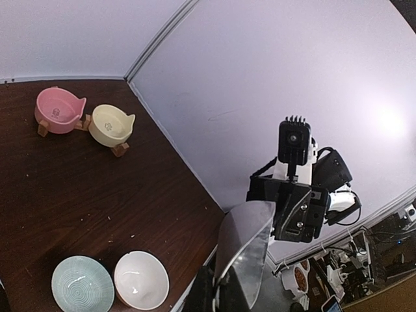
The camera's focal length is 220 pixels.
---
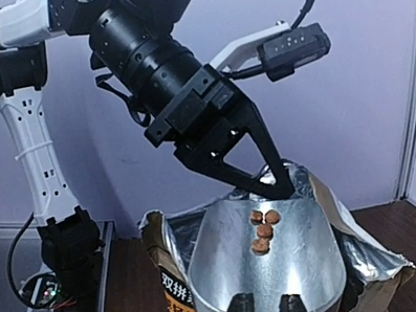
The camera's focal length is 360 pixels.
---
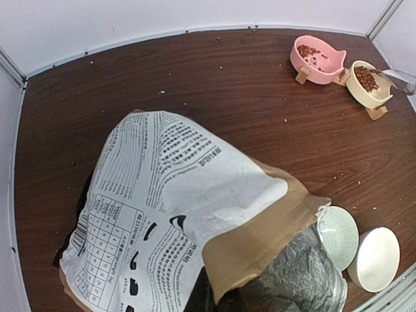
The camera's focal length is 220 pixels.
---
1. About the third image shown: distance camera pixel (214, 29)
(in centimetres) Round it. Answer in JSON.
{"answer_cm": 50}
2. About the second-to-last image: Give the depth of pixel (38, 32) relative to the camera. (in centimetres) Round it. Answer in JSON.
{"answer_cm": 35}
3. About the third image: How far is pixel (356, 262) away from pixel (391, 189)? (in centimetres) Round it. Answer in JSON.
{"answer_cm": 23}
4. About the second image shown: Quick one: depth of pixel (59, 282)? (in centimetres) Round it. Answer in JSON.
{"answer_cm": 52}
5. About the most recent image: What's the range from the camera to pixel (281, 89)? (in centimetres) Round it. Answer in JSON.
{"answer_cm": 44}
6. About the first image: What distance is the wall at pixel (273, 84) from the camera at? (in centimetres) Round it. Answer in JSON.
{"answer_cm": 67}
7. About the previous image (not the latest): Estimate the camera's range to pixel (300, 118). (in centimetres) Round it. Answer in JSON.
{"answer_cm": 74}
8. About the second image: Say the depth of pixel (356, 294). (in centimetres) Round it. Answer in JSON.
{"answer_cm": 20}
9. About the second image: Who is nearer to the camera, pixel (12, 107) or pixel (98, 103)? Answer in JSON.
{"answer": "pixel (12, 107)"}
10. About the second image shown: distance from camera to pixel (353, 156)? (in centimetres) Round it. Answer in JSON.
{"answer_cm": 80}
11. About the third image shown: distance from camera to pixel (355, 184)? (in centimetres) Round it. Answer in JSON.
{"answer_cm": 39}
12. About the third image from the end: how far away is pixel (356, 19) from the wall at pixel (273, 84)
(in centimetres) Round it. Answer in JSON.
{"answer_cm": 38}
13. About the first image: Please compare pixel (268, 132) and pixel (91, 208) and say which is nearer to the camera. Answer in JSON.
{"answer": "pixel (91, 208)"}
